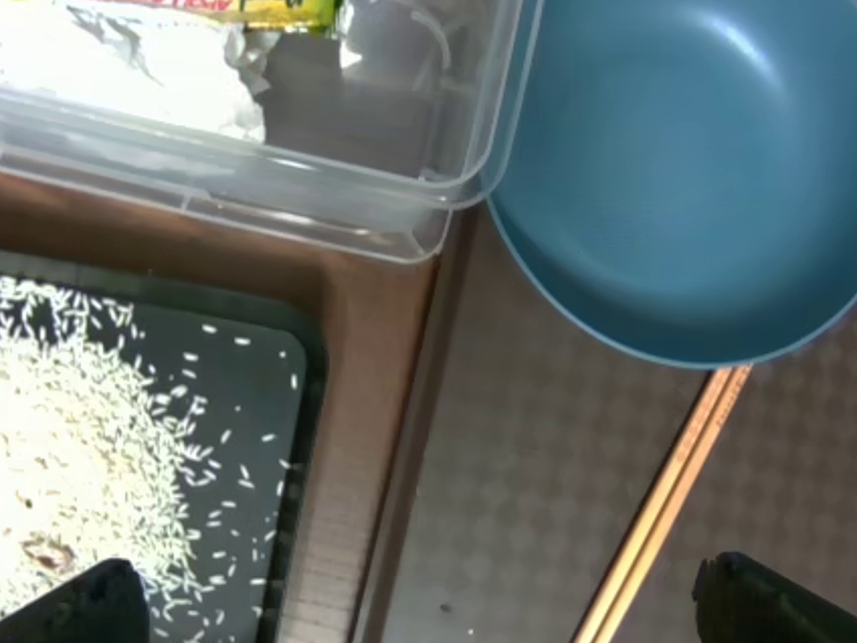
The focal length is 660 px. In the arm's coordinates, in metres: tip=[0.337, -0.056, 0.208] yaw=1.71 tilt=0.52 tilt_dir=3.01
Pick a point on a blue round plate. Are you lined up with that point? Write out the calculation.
Blue round plate: at (698, 199)
Going straight down, the gripper lands at: (344, 451)
Offset right in the image ≈ 0.179 m
Offset up in the image ≈ 0.128 m
Image right, in the arm's axes = (cos(yaw), sin(yaw)) = (cos(1.71), sin(1.71)) = (-0.139, 0.990)
Image up, in the arm's axes = (-sin(yaw), cos(yaw)) = (-0.990, -0.139)
Move = offset right × image right + offset up × image up = 0.179 × (-0.139, 0.990) + 0.128 × (-0.990, -0.139) = (-0.152, 0.159) m
New position = tip + move = (0.337, -0.056) + (-0.152, 0.159) = (0.185, 0.103) m
Length of the move = √((-0.152)² + 0.159²) = 0.220 m
Lined up (within 0.02 m)? 0.220 ≥ 0.02, so no
